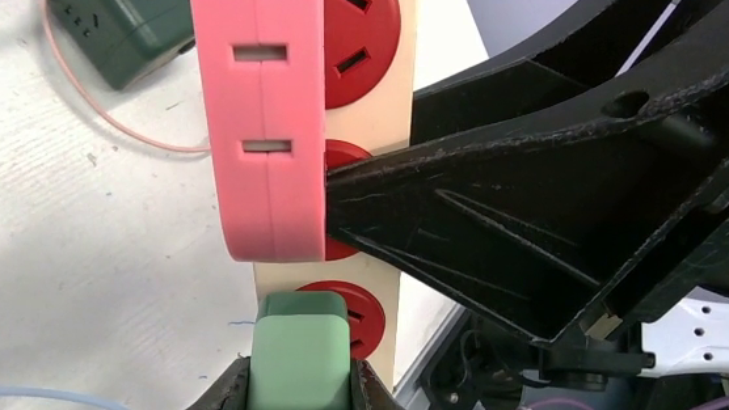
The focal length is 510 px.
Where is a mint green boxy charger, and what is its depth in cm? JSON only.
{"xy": [299, 381], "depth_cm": 12.7}
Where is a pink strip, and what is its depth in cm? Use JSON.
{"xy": [261, 8], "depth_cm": 8.8}
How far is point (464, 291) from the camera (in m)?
0.14
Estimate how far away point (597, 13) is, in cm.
14.2
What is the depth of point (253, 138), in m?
0.10
